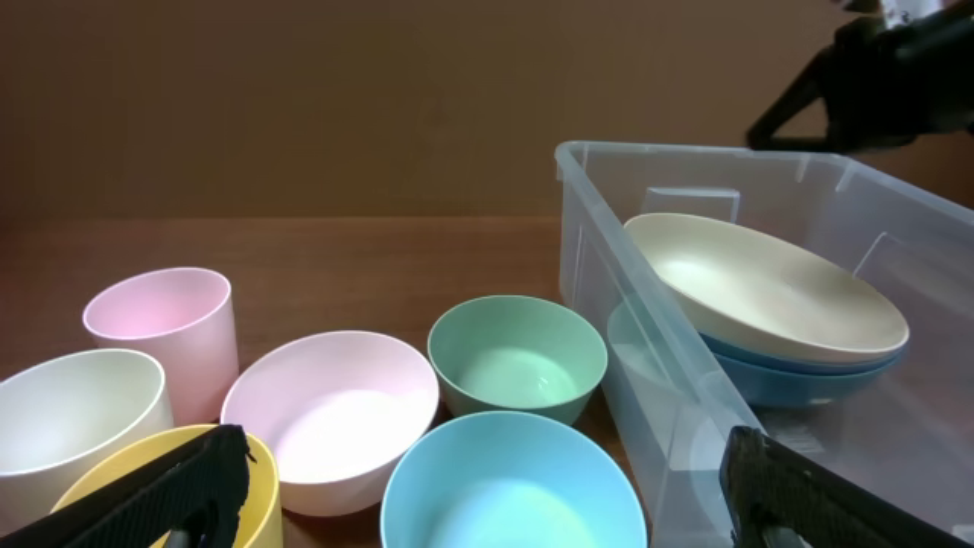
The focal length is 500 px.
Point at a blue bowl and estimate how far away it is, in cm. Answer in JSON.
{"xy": [506, 481], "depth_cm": 27.8}
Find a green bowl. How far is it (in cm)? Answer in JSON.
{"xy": [519, 356], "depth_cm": 38.3}
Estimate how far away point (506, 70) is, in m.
0.54
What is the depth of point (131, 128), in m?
0.52
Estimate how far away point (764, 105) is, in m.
0.60
